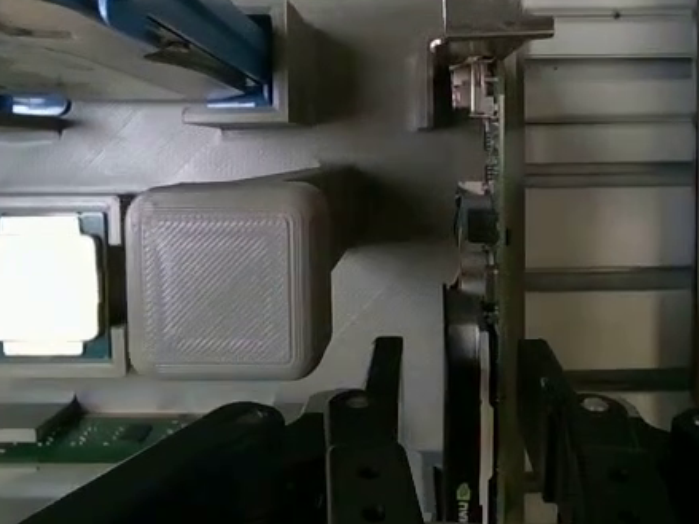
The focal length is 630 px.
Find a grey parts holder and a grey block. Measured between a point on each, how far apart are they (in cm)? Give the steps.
Grey parts holder: pixel (363, 207), depth ≈ 23.1 cm
Grey block: pixel (226, 279), depth ≈ 9.0 cm
Offset across the image ≈ 1.0 cm
Depth offset = 23.1 − 9.0 = 14.1 cm
Distance = √(offset across the image² + depth offset²) = √(1.0² + 14.1²) = 14.1 cm
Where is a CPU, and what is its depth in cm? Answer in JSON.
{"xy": [42, 282], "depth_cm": 21.6}
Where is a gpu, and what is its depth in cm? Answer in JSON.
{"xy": [480, 269], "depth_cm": 15.8}
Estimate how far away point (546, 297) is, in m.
0.24
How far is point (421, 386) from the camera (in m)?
0.23
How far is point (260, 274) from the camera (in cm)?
9.0
